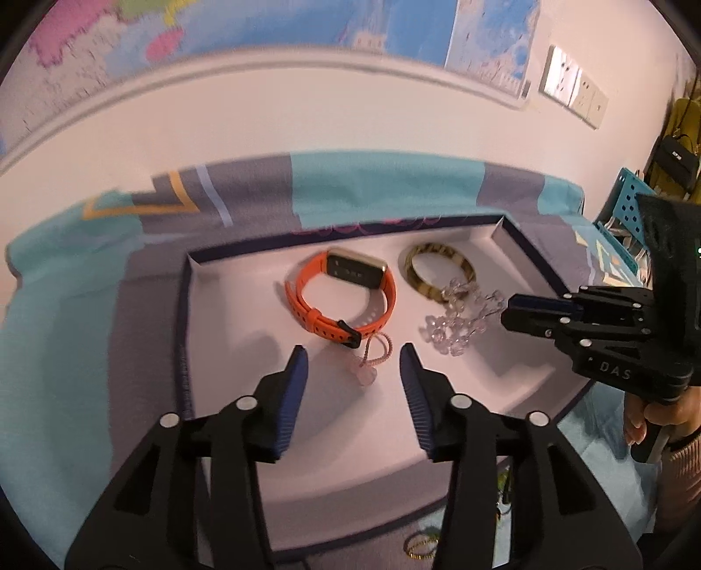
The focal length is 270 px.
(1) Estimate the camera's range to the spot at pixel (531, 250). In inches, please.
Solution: 8.8
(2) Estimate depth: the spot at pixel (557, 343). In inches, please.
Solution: 5.1
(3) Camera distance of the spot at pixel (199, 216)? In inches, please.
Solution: 9.3
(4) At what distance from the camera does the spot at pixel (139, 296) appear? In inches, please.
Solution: 6.3
